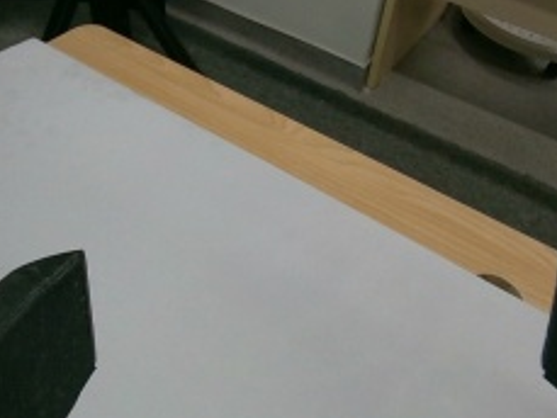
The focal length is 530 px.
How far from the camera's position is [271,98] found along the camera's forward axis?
159.5 centimetres

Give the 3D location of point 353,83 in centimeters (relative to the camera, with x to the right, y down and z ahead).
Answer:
(22.8, -37.7, 162.5)

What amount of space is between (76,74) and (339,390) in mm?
413

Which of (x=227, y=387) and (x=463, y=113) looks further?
(x=463, y=113)

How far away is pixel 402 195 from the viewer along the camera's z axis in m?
0.495

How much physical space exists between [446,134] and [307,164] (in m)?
1.106

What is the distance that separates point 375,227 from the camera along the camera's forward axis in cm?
44.1

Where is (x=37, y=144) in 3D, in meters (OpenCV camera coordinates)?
(-0.216, -0.058, 0.474)

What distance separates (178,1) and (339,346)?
5.453 ft

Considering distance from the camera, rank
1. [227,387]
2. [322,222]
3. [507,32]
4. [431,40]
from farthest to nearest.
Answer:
[431,40] → [507,32] → [322,222] → [227,387]

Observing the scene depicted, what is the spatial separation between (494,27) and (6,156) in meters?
1.677

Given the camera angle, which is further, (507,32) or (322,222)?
(507,32)

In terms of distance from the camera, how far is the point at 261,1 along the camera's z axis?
1.637m

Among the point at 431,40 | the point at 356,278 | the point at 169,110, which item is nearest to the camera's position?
the point at 356,278

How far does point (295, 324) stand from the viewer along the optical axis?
1.226 ft

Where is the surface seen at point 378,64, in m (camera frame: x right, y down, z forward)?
(0.290, -0.419, 1.567)

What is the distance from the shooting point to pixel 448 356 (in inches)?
14.46

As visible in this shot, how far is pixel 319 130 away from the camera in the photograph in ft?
4.973

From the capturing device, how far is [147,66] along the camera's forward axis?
0.595m

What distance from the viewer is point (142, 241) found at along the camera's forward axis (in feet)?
1.352

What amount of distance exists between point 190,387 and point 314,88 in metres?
1.388

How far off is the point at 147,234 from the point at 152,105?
16.3 centimetres

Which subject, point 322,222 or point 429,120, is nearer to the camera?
point 322,222
